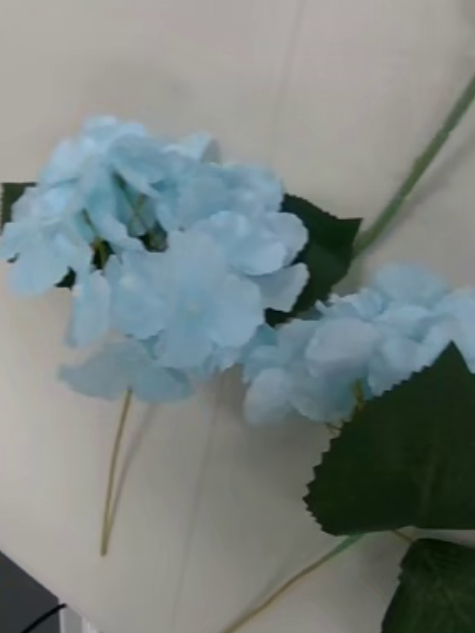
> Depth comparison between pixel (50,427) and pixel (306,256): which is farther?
Pixel (50,427).
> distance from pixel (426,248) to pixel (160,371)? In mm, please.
137 mm.
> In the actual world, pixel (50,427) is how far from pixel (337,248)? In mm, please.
263 mm.
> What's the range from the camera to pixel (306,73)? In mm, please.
334 mm.
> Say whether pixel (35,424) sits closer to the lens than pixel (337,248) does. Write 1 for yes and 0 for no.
0
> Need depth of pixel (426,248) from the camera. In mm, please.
307 mm.
